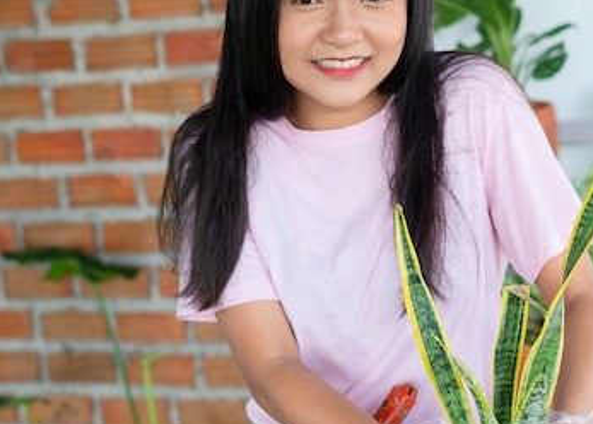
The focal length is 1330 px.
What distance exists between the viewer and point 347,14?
1298 millimetres

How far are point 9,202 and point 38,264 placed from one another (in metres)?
0.14

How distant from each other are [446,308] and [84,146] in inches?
54.2

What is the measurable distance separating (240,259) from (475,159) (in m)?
0.27

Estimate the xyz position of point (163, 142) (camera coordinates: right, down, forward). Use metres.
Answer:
(-0.26, -0.14, 2.60)

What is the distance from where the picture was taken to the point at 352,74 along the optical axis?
1.32 meters

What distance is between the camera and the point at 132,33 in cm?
257

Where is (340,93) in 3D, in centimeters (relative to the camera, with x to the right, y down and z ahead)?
(4, -12, 133)

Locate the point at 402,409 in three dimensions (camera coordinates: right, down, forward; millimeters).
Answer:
(100, 186, 1258)

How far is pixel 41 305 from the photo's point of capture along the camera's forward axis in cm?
271

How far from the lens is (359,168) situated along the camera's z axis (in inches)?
55.9

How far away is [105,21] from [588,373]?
5.17 feet

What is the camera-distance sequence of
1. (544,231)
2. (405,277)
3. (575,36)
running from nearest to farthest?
(405,277)
(544,231)
(575,36)

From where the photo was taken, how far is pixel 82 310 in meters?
2.70

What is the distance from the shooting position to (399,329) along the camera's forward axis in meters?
1.42

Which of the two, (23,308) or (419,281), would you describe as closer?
(419,281)

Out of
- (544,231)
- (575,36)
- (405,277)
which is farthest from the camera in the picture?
(575,36)

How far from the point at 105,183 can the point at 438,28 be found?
739 mm

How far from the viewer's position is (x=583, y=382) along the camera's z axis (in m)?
1.22

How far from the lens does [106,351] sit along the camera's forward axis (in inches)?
106

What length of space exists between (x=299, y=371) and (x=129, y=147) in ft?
4.40

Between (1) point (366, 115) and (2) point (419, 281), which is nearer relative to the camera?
(2) point (419, 281)

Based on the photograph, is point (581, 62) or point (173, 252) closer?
point (173, 252)
